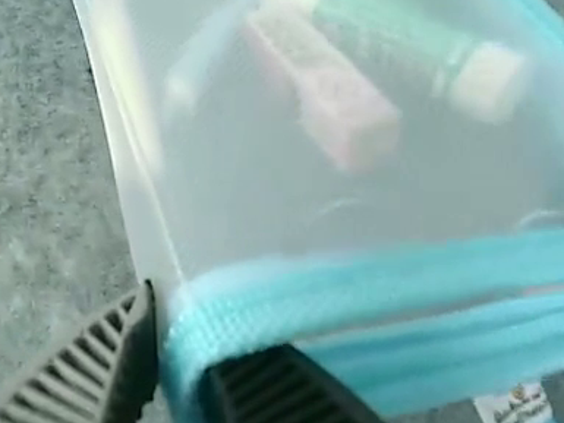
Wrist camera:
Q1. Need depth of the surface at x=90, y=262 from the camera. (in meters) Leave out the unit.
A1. 0.197

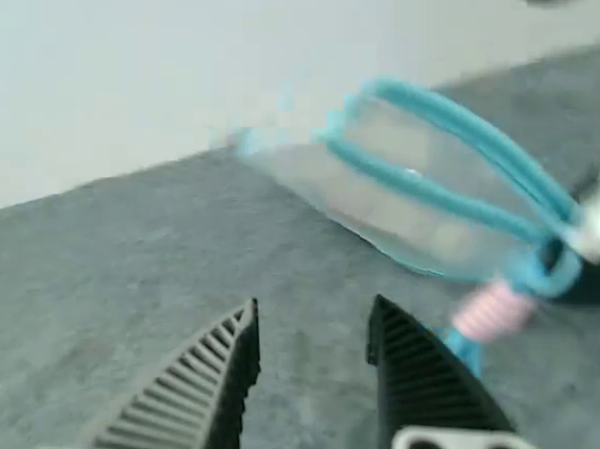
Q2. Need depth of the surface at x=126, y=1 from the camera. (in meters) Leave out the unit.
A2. 0.367

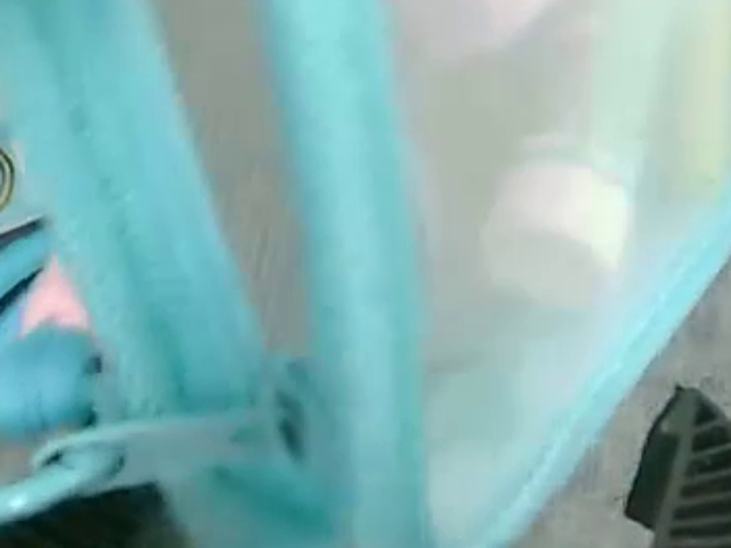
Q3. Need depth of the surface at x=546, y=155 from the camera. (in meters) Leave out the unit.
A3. 0.199

